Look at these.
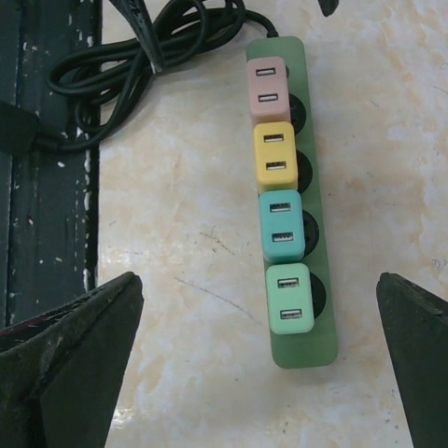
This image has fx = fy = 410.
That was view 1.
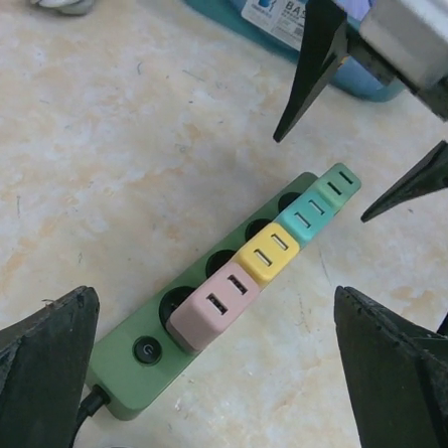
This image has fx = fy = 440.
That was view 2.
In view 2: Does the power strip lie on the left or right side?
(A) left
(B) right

(A) left

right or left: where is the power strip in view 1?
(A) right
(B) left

(A) right

